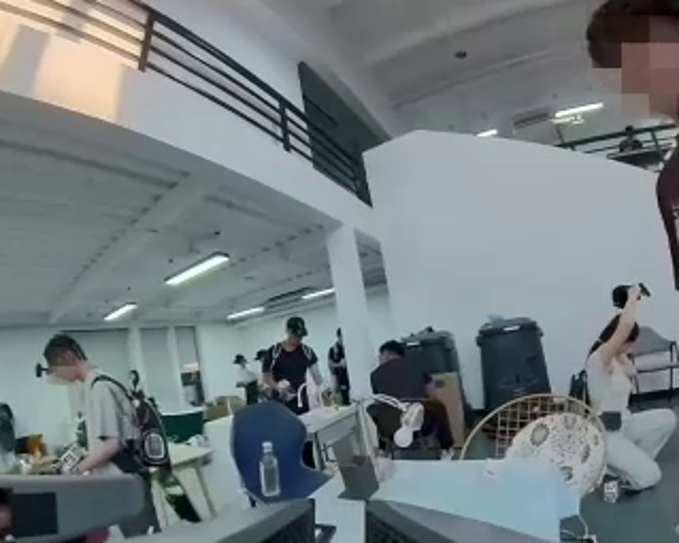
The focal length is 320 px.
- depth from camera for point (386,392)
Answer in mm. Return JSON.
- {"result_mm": 2125}
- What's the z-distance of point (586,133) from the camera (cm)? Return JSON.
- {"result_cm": 482}
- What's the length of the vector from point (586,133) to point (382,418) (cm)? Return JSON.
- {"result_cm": 605}
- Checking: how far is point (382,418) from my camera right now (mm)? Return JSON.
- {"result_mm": 1926}
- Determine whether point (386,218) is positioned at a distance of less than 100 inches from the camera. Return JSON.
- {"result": false}
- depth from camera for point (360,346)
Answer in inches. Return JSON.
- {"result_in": 121}
